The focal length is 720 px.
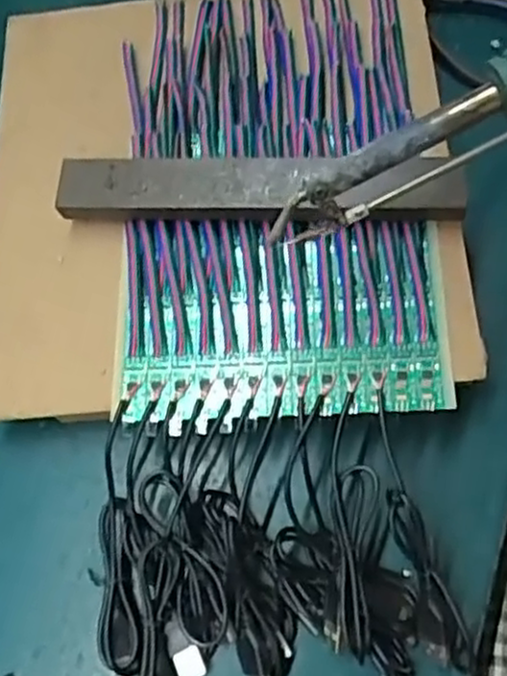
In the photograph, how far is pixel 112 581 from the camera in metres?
0.364

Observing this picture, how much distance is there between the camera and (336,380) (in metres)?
0.351

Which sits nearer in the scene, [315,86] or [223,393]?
[223,393]

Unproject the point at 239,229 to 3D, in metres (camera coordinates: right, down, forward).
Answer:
(-0.007, -0.058, 0.380)

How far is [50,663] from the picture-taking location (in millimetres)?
367

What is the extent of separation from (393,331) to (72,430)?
180 millimetres

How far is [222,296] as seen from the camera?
14.69 inches

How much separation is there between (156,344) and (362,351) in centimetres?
10.4

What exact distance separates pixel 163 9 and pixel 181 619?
34.3 centimetres

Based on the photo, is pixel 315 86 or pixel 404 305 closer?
pixel 404 305

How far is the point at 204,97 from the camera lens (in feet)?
1.321

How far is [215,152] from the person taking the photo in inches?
15.73

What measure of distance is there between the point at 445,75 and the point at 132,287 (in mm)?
243

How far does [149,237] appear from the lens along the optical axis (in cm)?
38.8

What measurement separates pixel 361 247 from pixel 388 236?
0.015m

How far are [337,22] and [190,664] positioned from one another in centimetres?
35.2

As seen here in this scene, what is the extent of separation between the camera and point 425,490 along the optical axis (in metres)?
0.375

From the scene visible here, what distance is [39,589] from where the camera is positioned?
1.245 ft

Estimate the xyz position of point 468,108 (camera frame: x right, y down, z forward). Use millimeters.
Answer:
(83, -89, 271)

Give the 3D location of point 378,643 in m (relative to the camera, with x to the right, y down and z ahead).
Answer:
(0.057, 0.136, 0.333)
